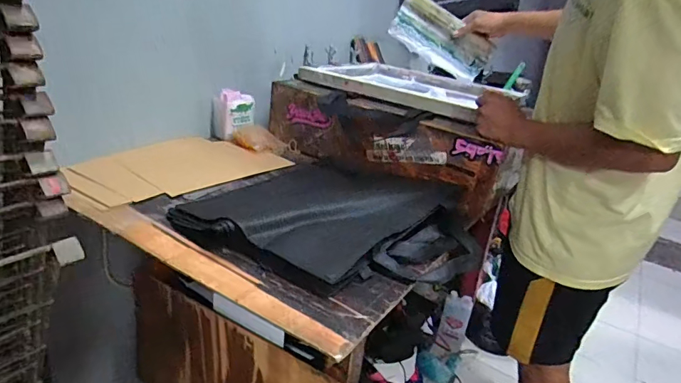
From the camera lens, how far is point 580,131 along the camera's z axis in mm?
724

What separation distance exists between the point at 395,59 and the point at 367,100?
3.620 feet

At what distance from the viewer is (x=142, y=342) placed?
3.741 ft

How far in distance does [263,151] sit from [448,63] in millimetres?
586

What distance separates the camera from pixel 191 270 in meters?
0.613

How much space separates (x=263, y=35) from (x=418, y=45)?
17.96 inches

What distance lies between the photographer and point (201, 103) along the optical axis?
1.145 meters

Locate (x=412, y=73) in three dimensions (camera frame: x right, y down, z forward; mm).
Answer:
(251, -409, 1534)

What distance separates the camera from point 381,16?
6.427 feet

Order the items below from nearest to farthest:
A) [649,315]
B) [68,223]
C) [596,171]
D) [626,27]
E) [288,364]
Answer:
[626,27] → [596,171] → [288,364] → [68,223] → [649,315]

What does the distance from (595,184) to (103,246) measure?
1012 mm

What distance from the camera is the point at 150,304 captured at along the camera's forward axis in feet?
3.516

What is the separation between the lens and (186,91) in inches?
43.52

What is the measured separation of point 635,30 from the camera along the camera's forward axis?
583 mm

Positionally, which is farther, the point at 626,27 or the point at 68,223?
the point at 68,223

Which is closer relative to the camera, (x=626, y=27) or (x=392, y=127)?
(x=626, y=27)

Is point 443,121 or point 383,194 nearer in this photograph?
point 383,194

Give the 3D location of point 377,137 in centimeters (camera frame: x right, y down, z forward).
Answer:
(8.6, -12.5, 101.9)

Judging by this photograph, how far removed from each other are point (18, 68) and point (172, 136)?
0.750m

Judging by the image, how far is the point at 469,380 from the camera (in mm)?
1552

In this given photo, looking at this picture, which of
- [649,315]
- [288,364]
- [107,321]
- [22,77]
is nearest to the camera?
[22,77]

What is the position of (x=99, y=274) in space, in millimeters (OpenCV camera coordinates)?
(-558, 192, 1023)

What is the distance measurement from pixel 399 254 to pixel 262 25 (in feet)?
2.984
